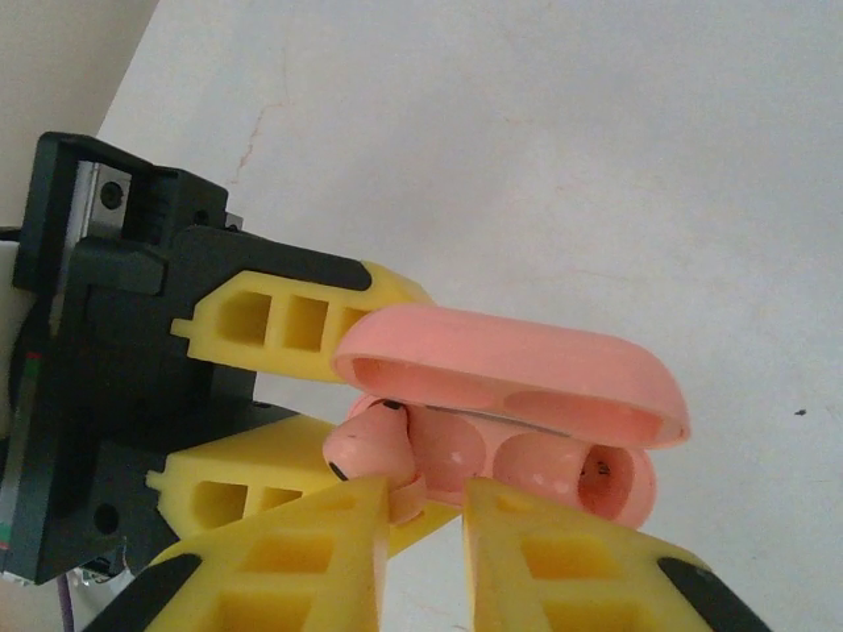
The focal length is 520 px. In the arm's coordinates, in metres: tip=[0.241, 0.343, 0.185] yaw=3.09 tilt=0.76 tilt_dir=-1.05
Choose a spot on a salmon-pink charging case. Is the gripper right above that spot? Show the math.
Salmon-pink charging case: at (548, 411)
Spot straight below the gripper: (427, 500)
Error right in the picture ≈ 0.021 m
Error up in the picture ≈ 0.016 m
Picture right, in the arm's axes = (cos(yaw), sin(yaw)) = (cos(3.09), sin(3.09)) = (-0.999, 0.052)
Picture up, in the arm's axes = (-sin(yaw), cos(yaw)) = (-0.052, -0.999)
Move = error right × picture right + error up × picture up = 0.021 × (-0.999, 0.052) + 0.016 × (-0.052, -0.999) = (-0.022, -0.015) m
New position = tip + move = (0.241, 0.343) + (-0.022, -0.015) = (0.219, 0.328) m
Length of the move = √((-0.022)² + (-0.015)²) = 0.027 m
Lined up (within 0.02 m)? 0.027 ≥ 0.02, so no
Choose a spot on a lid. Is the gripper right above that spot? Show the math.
Lid: at (581, 385)
Spot straight below the gripper: (427, 500)
Error right in the picture ≈ 0.030 m
Error up in the picture ≈ 0.021 m
Picture right, in the arm's axes = (cos(yaw), sin(yaw)) = (cos(3.09), sin(3.09)) = (-0.999, 0.052)
Picture up, in the arm's axes = (-sin(yaw), cos(yaw)) = (-0.052, -0.999)
Move = error right × picture right + error up × picture up = 0.030 × (-0.999, 0.052) + 0.021 × (-0.052, -0.999) = (-0.031, -0.019) m
New position = tip + move = (0.241, 0.343) + (-0.031, -0.019) = (0.210, 0.324) m
Length of the move = √((-0.031)² + (-0.019)²) = 0.036 m
Lined up (within 0.02 m)? 0.036 ≥ 0.02, so no
